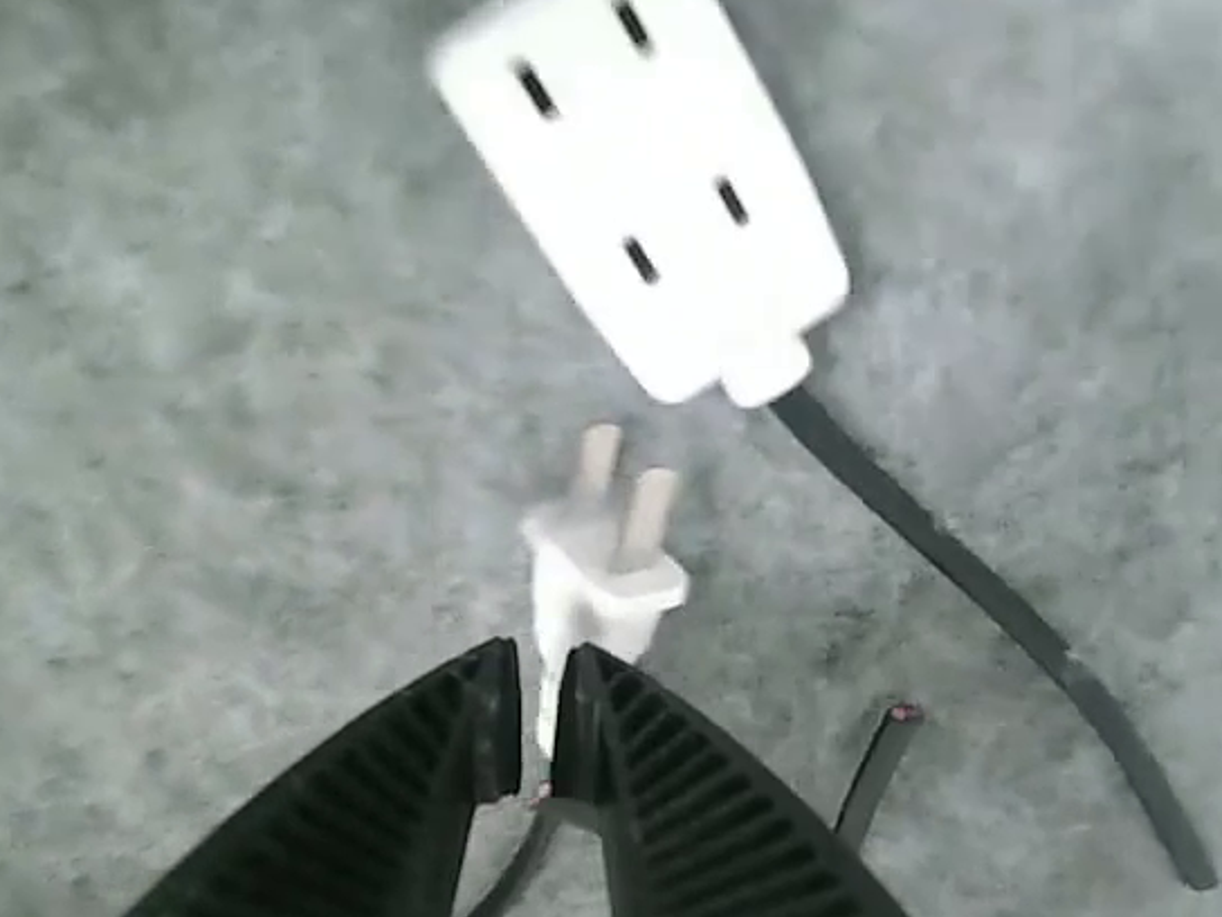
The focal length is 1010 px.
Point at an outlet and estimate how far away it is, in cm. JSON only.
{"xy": [607, 95], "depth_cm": 11.3}
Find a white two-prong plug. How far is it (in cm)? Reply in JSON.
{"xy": [607, 578], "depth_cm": 14.6}
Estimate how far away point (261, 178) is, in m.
0.13
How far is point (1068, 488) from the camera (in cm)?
15.2
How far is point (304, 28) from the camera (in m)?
0.12
